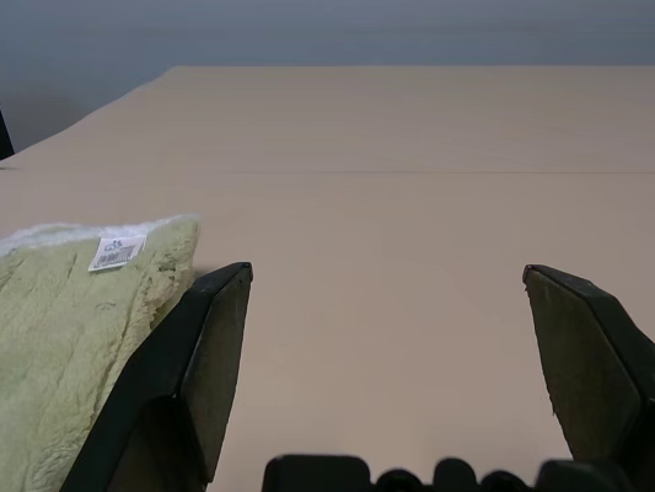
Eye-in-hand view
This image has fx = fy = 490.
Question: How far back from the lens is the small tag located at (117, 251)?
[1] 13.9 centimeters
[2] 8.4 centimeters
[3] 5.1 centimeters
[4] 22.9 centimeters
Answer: 4

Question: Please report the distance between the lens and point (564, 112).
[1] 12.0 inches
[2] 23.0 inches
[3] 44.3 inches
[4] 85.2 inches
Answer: 2

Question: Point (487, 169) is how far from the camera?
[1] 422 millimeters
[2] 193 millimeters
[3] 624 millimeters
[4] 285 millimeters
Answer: 1

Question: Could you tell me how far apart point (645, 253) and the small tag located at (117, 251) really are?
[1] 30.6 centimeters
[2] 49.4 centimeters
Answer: 1

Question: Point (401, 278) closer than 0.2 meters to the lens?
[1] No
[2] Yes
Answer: 1

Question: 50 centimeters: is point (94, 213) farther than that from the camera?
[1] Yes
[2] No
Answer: 2

